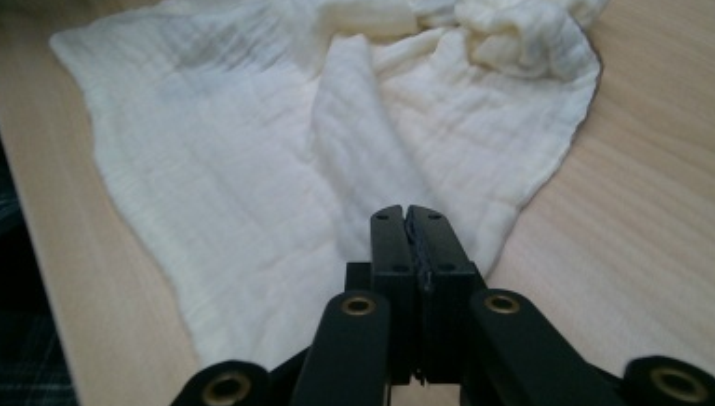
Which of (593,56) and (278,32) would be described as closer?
(593,56)

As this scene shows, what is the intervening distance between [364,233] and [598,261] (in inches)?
3.39

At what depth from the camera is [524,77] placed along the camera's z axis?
19.3 cm

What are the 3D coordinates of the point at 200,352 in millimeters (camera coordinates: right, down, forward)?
(-56, 54, 145)

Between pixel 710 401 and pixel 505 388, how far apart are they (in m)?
0.025

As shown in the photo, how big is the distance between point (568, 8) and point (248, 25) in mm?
167

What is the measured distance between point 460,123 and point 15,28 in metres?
0.301

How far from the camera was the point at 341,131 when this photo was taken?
18.2cm

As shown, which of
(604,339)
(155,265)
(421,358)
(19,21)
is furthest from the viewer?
(19,21)

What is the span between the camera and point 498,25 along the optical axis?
185 mm

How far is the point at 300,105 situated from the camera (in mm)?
204

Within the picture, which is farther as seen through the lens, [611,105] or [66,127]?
[66,127]

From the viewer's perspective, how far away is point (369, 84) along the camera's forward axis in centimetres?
19.4

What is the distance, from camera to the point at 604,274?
14.0cm

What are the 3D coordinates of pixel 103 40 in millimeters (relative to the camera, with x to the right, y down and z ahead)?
(-158, -102, 257)

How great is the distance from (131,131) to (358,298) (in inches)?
7.42

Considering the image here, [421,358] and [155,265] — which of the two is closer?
[421,358]

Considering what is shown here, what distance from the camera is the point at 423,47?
21.0 cm

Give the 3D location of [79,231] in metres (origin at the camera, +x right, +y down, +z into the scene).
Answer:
(-0.123, 0.013, 0.181)

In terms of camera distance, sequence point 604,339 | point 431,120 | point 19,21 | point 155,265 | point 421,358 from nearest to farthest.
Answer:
point 421,358, point 604,339, point 155,265, point 431,120, point 19,21

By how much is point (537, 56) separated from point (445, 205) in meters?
0.086

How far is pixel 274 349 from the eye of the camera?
0.464 ft

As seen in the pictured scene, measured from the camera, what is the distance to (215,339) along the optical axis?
0.147 metres
